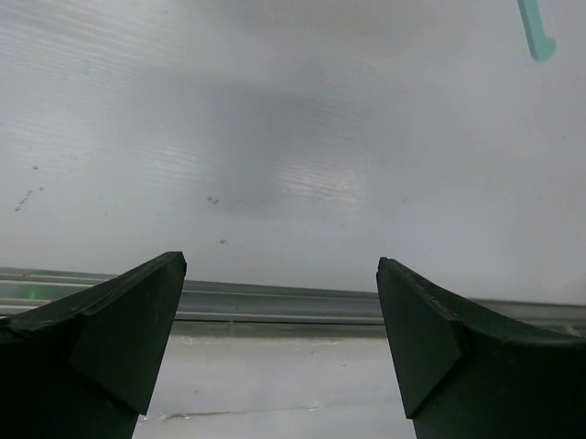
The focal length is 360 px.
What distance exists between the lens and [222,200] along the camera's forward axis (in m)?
0.28

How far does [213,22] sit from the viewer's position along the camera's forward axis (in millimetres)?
211

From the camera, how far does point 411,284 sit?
0.355ft

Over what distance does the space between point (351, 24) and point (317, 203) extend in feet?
0.43

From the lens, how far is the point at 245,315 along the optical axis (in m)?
0.37

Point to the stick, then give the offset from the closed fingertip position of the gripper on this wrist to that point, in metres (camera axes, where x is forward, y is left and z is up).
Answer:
(536, 32), offset (0.106, -0.180, 0.153)

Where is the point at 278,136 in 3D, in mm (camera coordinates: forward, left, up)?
(259, 10, 62)

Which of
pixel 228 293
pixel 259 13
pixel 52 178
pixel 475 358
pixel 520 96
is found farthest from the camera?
pixel 228 293

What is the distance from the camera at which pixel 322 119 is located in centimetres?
25.8

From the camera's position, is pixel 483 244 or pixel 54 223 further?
pixel 483 244

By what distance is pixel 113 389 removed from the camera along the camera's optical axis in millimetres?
93

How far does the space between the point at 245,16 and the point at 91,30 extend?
88 mm

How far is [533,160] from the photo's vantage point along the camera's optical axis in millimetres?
321

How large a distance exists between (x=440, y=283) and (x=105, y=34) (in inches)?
14.59

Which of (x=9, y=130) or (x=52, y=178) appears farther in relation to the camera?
(x=52, y=178)

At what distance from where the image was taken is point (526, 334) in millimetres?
70

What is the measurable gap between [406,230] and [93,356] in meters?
0.29

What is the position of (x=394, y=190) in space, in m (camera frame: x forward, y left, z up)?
(0.307, -0.086, 0.028)
